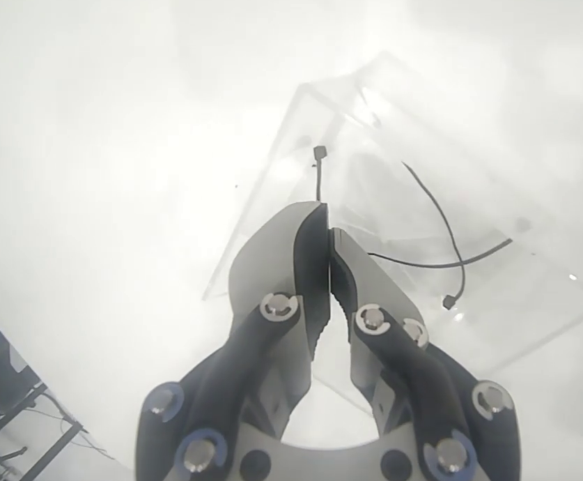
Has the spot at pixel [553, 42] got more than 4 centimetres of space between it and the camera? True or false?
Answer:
true
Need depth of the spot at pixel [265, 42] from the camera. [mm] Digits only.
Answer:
121
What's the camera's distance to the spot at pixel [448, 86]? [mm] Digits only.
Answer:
103
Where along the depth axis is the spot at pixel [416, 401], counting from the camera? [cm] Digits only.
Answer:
6.6
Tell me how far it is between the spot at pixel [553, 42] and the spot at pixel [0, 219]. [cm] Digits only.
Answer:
34.9
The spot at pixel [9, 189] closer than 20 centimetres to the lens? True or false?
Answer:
false
